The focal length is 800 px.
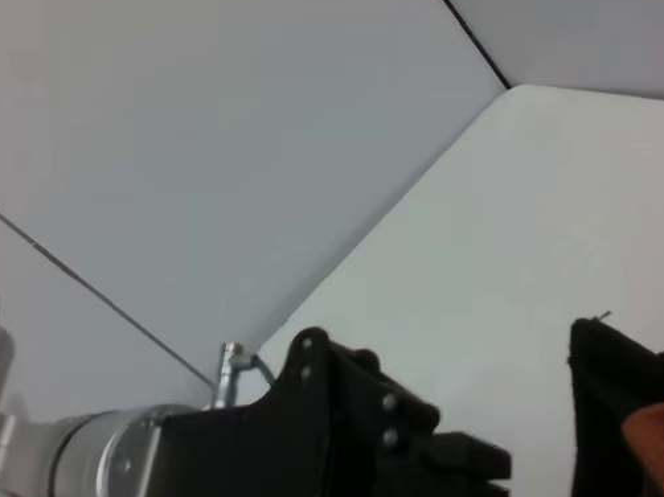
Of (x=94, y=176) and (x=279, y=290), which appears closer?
(x=94, y=176)

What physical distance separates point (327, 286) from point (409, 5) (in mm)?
263

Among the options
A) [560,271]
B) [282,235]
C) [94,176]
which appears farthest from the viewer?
[282,235]

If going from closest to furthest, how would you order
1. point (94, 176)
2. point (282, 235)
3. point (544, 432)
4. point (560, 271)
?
point (544, 432), point (560, 271), point (94, 176), point (282, 235)

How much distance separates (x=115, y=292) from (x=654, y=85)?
46.6 centimetres

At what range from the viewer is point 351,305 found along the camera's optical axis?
68.8cm

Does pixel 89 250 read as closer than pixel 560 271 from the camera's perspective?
No

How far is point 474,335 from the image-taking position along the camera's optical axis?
0.558 meters

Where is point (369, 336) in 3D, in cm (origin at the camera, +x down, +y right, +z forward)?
(7.1, 3.0, 64.1)

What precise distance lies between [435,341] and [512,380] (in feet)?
0.276

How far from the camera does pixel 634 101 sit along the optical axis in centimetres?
62.5

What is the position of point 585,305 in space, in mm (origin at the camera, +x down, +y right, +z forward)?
(36, 159, 510)

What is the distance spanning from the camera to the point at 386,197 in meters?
0.770

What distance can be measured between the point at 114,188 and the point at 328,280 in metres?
0.209

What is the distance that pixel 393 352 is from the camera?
1.993 feet

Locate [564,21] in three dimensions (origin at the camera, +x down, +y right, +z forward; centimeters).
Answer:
(-17.5, 17.9, 63.1)

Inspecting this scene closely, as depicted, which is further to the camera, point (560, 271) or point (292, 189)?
point (292, 189)

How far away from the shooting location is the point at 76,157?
0.653m

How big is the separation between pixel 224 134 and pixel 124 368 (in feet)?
0.756

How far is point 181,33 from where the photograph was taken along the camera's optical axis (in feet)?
2.154

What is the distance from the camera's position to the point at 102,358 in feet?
2.338

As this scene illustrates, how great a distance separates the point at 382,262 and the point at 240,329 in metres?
0.156

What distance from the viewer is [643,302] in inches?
19.00
